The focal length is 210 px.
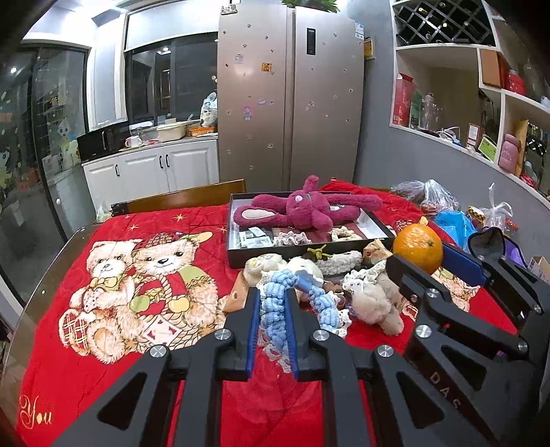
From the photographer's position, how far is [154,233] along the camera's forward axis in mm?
418

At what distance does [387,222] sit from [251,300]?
477 mm

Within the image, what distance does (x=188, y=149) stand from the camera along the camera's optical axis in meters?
1.465

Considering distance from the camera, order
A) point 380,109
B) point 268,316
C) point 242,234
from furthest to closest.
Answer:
1. point 380,109
2. point 242,234
3. point 268,316

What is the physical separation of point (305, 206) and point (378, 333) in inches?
10.48

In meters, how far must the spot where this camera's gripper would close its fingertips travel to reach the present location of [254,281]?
0.148

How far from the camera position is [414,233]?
11.7cm

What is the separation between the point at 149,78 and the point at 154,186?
1.174m

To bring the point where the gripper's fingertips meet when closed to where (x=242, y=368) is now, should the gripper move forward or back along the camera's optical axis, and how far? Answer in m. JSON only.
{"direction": "back", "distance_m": 0.068}

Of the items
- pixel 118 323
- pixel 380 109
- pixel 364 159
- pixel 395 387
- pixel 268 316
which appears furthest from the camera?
pixel 364 159

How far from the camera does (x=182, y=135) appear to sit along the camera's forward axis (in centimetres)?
151.9

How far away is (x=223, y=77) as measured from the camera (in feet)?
2.940

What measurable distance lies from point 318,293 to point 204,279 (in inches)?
9.23

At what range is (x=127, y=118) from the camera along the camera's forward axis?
1480mm

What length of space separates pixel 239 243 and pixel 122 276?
22.9 centimetres

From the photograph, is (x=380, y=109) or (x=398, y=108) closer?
(x=398, y=108)

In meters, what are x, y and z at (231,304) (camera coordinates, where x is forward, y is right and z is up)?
(0.259, -0.050, -0.087)

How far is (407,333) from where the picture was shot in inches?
9.07

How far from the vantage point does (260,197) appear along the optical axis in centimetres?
45.2

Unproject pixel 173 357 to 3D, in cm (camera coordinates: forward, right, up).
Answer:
(6.4, -3.6, -4.5)

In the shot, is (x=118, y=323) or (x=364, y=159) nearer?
(x=118, y=323)

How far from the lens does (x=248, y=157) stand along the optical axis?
120.5cm

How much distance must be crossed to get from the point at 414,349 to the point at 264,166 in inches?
50.52

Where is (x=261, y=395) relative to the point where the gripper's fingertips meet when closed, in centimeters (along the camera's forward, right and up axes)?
(4.8, -0.9, -13.4)

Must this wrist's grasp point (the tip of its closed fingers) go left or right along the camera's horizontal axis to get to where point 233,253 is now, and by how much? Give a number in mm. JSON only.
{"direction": "left", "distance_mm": 58}

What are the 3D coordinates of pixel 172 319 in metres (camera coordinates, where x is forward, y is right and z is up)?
(0.251, -0.134, -0.114)

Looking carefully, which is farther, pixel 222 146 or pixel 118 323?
pixel 222 146
